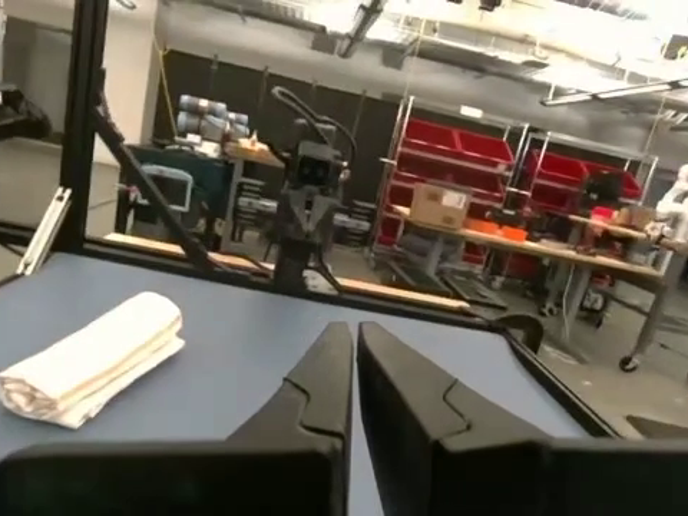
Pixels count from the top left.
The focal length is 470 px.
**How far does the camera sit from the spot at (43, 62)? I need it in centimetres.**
345.9 centimetres.

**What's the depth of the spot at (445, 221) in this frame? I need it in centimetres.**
276.0 centimetres.

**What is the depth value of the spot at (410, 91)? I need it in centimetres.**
406.4 centimetres.

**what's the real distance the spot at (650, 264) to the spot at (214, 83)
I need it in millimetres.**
3437 millimetres.

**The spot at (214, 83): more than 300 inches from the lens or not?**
Nope.

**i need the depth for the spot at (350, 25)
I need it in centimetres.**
392.6 centimetres.

